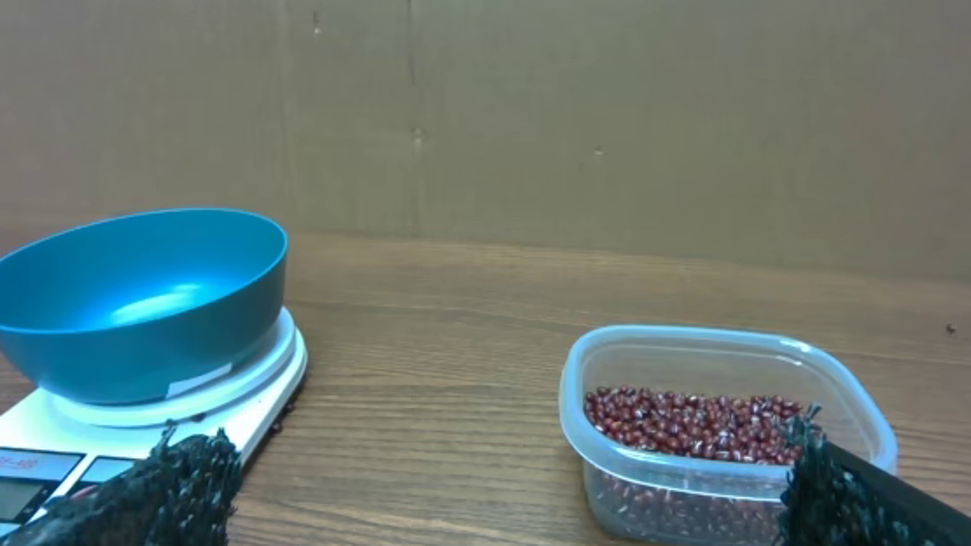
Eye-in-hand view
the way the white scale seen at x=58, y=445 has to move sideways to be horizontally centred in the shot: right.
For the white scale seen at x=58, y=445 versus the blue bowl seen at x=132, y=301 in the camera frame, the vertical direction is down.
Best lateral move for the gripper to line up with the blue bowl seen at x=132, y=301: left.
